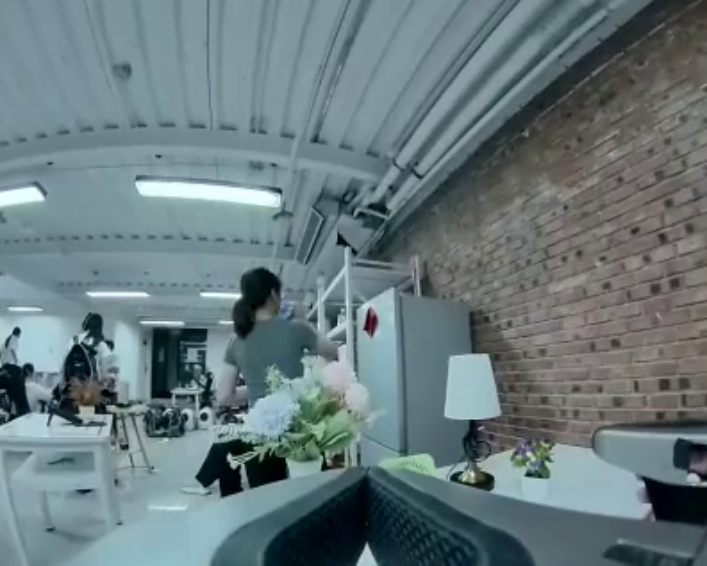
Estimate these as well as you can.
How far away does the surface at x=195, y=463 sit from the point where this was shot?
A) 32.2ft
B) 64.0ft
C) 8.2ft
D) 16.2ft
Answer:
C
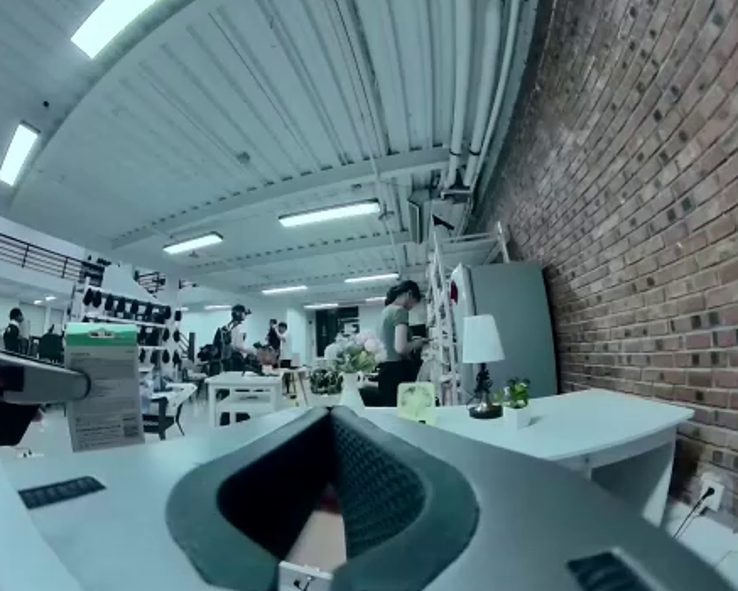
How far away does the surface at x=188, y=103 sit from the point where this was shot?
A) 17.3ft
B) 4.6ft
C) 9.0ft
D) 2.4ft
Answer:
B
